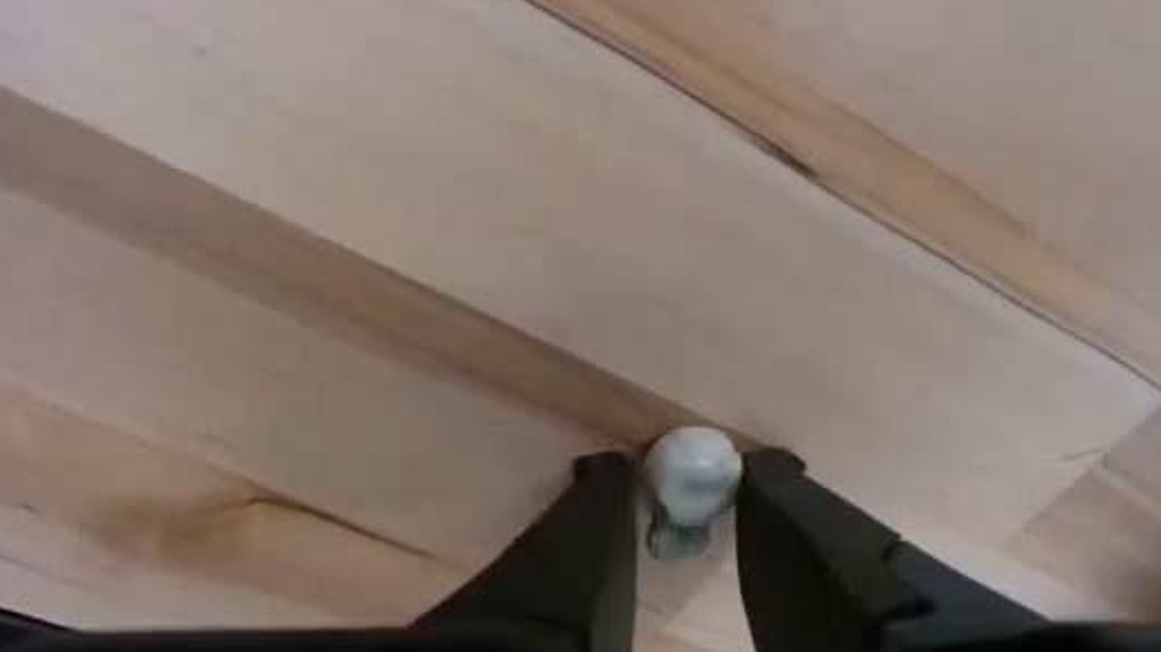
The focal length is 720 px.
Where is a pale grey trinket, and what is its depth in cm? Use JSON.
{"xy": [690, 466], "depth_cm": 8.5}
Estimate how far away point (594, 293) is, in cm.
7.9
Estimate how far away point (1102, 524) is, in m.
0.100
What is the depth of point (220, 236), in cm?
7.3
